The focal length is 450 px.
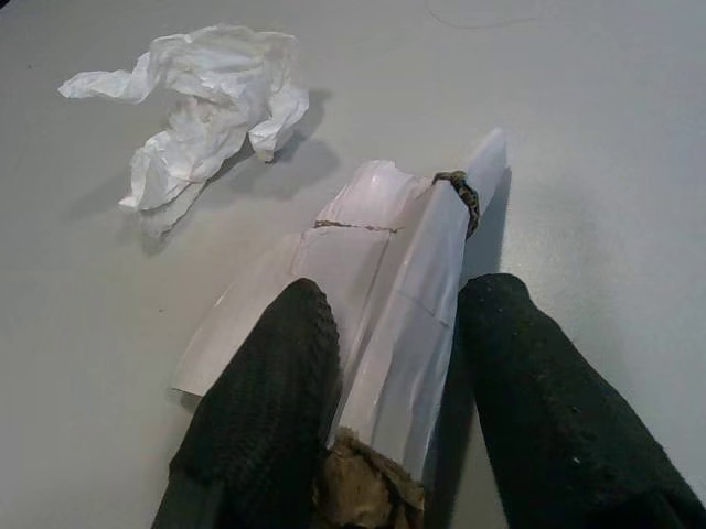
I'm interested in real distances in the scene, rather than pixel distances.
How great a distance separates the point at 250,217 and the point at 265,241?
13mm

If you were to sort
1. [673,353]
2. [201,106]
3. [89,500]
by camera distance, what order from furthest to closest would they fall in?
[201,106]
[89,500]
[673,353]

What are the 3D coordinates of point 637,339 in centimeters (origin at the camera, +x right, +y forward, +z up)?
(5.8, 9.3, -1.5)

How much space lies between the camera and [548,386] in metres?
0.063

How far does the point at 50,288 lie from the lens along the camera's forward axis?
16.5 centimetres

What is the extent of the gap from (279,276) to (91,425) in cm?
6.9

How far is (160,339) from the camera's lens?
0.135 meters

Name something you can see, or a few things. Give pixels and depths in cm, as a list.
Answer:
- rolled white wrapper [402,276]: 8.7 cm

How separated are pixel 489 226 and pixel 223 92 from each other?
0.089 m

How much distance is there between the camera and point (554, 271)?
4.20 inches

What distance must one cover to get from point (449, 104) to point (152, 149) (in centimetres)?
10.0

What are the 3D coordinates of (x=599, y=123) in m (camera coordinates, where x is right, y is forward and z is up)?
(0.068, 0.124, 0.039)

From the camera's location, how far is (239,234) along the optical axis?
148 mm

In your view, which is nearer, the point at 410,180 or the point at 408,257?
the point at 408,257

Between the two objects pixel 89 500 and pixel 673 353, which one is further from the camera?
pixel 89 500

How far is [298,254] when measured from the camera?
12.3cm

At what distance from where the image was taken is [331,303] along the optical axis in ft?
0.331

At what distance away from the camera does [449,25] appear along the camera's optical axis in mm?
170
